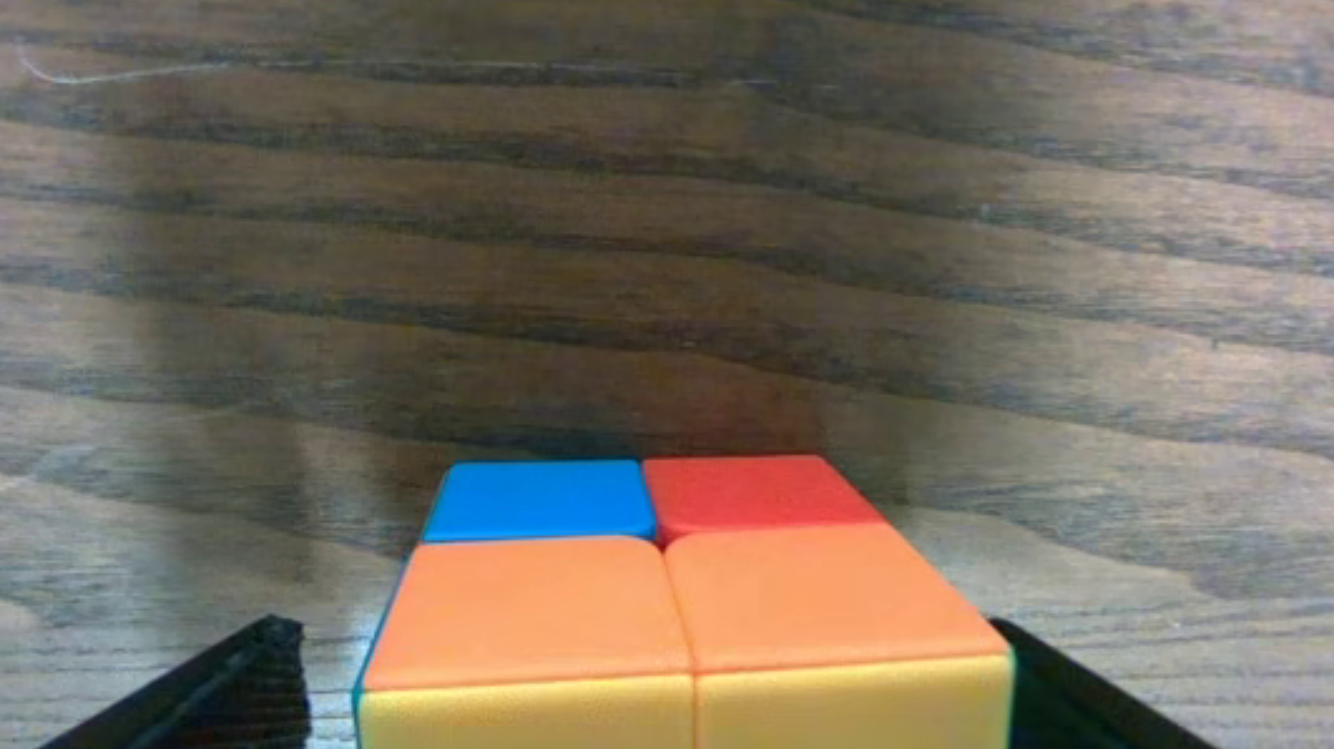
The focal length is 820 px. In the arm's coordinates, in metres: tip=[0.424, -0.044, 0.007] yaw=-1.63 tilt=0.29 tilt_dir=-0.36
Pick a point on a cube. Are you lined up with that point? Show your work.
Cube: at (852, 664)
Going straight down, the gripper lands at: (605, 598)
Offset right in the image ~ 0.014 m
Offset up in the image ~ 0.019 m (as if seen from straight overhead; perspective puts the point's pixel below the landing spot)
Image right, in the arm's axes = (cos(yaw), sin(yaw)) = (cos(-1.63), sin(-1.63)) = (-0.059, -0.998)
Image up, in the arm's axes = (-sin(yaw), cos(yaw)) = (0.998, -0.059)
Move = offset right * image right + offset up * image up = 0.014 * (-0.059, -0.998) + 0.019 * (0.998, -0.059) = (0.018, -0.015) m
Target = tip + move = (0.424, -0.044) + (0.018, -0.015) = (0.442, -0.059) m
Distance to move = sqrt(0.018**2 + (-0.015)**2) = 0.023 m
Lined up (within 0.02 m)? 0.023 >= 0.02, so no
